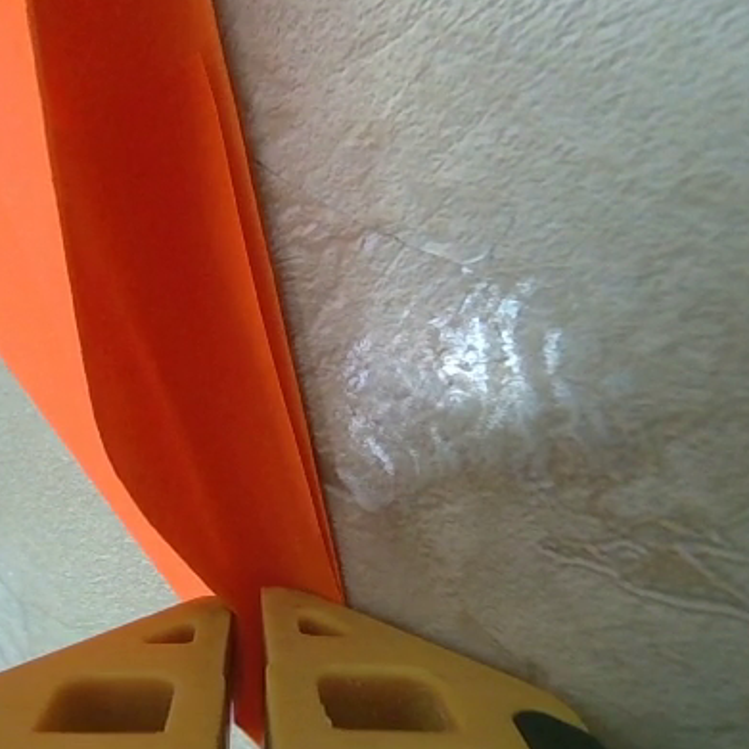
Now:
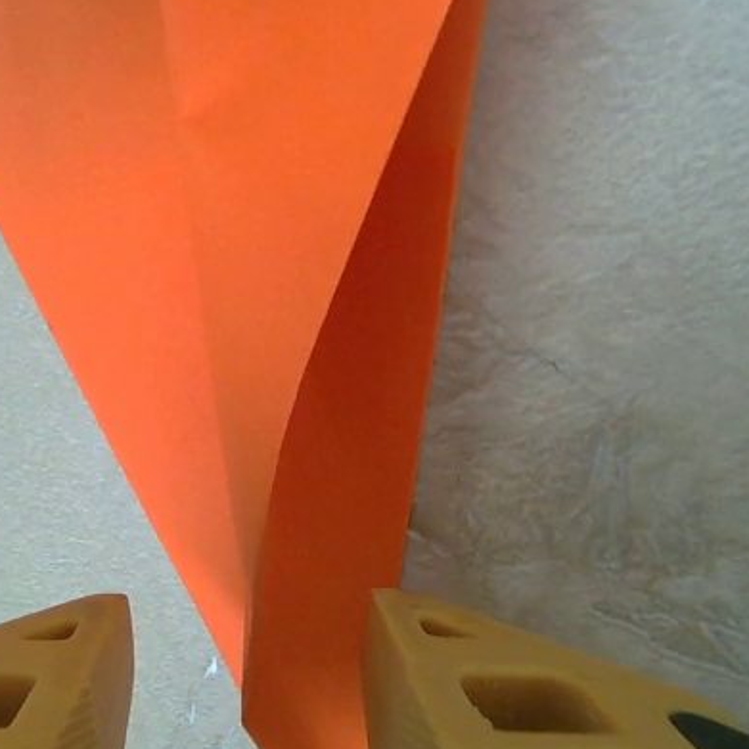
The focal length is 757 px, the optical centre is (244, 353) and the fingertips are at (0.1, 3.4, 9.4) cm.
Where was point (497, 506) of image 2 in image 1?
[400, 436]
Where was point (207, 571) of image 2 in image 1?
[175, 569]
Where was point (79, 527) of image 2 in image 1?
[97, 543]
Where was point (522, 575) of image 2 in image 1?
[453, 519]
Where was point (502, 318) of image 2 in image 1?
[328, 198]
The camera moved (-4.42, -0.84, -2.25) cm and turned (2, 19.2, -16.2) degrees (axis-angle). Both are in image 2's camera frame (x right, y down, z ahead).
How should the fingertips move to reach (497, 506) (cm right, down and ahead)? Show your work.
Match in image 1: (400, 436)
Lens distortion: small
Corrected for the turn = (400, 436) rotated by (-2, -19.2, 16.2) degrees = (114, 466)
Disparity in x = 114 − 497 = -383 px
Pixels from centre = 114 − 244 = -130 px
Depth = (focal length × move right − pixels from centre × move ahead) ÷ disparity = (757 × (-4.42) − (-130) × (-2.25)) ÷ (-383) = (-3345.94 − 292.5) ÷ (-383) = -3638.44 ÷ (-383) = 9.5 cm
Right of the camera = (x − centre x) × depth ÷ focal length = (497 − 244) × 9.5 ÷ 757 = 3.2 cm
Down from the camera = (y − centre y) × depth ÷ focal length = (506 − 353) × 9.5 ÷ 757 = 1.9 cm
Offset = (right, down, depth) − fingertips = (3.2, 1.9, 9.5) − (0.1, 3.4, 9.4) = (3.1, -1.5, 0.1) cm
Is that point where the fingertips would close? maybe
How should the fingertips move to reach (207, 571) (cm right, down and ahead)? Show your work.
Match in image 1: (175, 569)
Lens distortion: small
Corrected for the turn = (175, 569) rotated by (-2, -19.2, 16.2) degrees = (-170, 553)
Disparity in x = -170 − 207 = -377 px
Pixels from centre = -170 − 244 = -414 px
Depth = (focal length × move right − pixels from centre × move ahead) ÷ disparity = (757 × (-4.42) − (-414) × (-2.25)) ÷ (-377) = (-3345.94 − 931.5) ÷ (-377) = -4277.44 ÷ (-377) = 11.3 cm
Right of the camera = (x − centre x) × depth ÷ focal length = (207 − 244) × 11.3 ÷ 757 = -0.6 cm
Down from the camera = (y − centre y) × depth ÷ focal length = (571 − 353) × 11.3 ÷ 757 = 3.3 cm
Offset = (right, down, depth) − fingertips = (-0.6, 3.3, 11.3) − (0.1, 3.4, 9.4) = (-0.7, -0.1, 1.9) cm
Is that point where the fingertips would close? no
